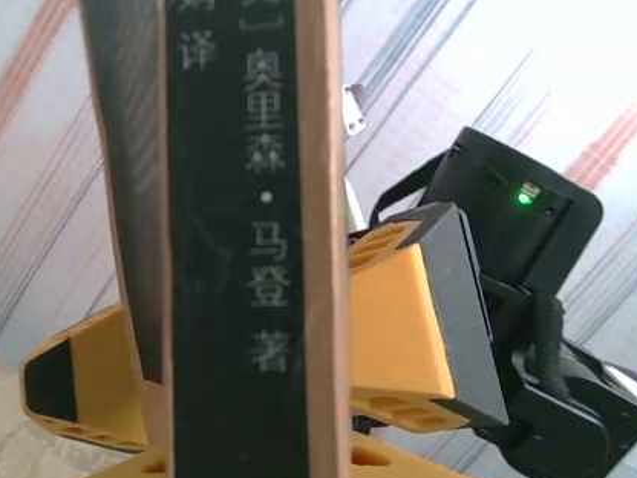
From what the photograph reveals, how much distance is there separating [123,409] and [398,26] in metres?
0.474

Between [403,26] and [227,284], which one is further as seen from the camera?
[403,26]

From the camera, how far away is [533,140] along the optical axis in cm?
60.3

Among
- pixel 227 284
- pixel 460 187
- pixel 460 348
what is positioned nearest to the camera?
pixel 227 284

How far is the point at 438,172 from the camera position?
10.83 inches

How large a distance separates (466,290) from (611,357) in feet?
1.933

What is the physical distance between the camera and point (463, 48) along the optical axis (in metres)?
0.577

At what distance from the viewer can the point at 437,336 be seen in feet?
0.440

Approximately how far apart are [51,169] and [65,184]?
2.1 cm

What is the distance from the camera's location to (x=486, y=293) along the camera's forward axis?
26.7cm

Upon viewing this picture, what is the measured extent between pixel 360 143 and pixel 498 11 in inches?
6.82

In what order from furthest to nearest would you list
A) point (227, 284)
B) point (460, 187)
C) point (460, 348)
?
point (460, 187), point (460, 348), point (227, 284)

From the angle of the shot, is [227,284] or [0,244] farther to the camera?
[0,244]

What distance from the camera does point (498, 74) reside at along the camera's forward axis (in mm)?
585

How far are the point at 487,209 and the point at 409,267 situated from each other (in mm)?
133

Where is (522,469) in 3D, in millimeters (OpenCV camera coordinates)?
(90, 102, 273)

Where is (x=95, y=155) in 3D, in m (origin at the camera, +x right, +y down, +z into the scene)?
(-0.231, -0.087, 0.600)

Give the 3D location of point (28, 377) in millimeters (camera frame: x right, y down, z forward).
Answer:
(-90, 43, 176)

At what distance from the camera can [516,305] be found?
27.2cm

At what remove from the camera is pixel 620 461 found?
0.969ft

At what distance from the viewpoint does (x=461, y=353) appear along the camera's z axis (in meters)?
0.142

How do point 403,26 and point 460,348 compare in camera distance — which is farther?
point 403,26

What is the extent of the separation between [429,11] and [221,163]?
1.857 ft
